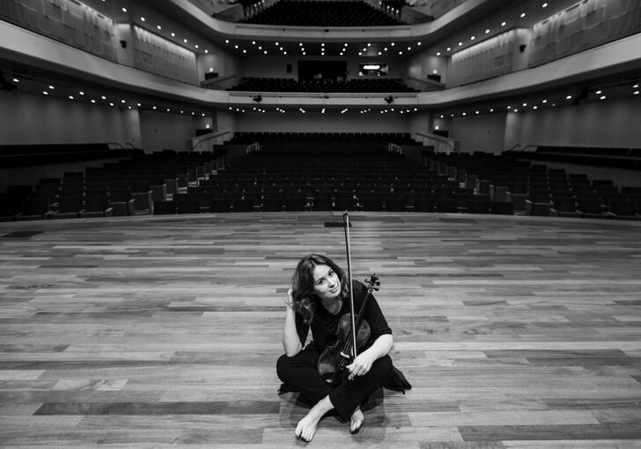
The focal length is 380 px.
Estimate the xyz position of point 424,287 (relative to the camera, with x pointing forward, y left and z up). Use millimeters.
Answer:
(2482, -689, -413)

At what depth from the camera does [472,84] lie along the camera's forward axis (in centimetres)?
1166

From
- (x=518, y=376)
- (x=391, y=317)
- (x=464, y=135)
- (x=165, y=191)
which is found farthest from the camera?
(x=464, y=135)

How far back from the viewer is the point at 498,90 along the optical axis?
10422mm

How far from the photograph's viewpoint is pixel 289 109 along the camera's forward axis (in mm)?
16031

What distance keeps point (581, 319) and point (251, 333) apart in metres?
1.77

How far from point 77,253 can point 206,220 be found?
1.53 metres

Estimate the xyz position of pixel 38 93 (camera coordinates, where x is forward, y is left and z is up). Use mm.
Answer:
(8734, 6561, 3050)

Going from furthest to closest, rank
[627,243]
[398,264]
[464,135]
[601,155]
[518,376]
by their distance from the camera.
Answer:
[464,135], [601,155], [627,243], [398,264], [518,376]

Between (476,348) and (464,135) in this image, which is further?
(464,135)

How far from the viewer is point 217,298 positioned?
2.31 meters

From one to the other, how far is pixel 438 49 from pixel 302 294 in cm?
1600

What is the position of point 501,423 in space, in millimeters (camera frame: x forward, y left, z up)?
(1294, -623, -685)

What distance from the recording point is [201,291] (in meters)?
2.41

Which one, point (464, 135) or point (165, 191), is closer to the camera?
point (165, 191)

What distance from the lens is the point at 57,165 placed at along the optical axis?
8.52 metres

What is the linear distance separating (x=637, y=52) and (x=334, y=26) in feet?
32.7

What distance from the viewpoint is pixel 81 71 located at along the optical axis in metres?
7.48

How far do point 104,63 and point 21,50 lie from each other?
7.94 feet

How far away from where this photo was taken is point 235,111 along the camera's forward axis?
16469 millimetres

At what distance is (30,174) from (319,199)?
6.40 metres

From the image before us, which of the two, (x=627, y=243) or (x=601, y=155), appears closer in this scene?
(x=627, y=243)

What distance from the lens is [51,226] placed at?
13.3ft
